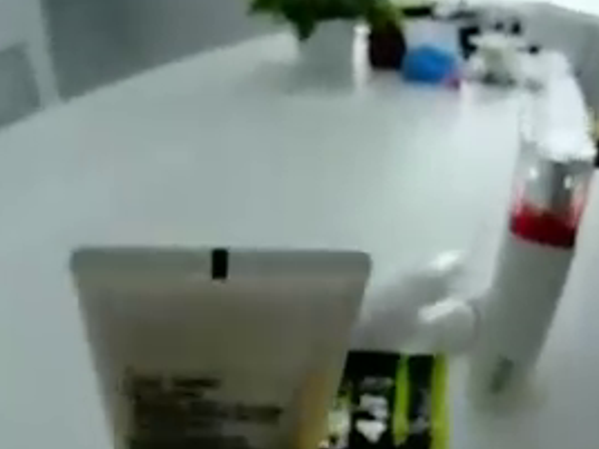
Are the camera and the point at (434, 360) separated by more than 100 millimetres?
yes

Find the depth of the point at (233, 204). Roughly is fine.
around 508 millimetres

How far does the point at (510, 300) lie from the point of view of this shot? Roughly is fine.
around 231 millimetres

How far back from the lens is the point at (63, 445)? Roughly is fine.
around 241 millimetres

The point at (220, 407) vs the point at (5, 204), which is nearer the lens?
the point at (220, 407)

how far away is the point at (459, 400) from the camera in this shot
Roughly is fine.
around 274 millimetres

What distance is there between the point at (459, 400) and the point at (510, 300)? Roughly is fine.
around 83 millimetres

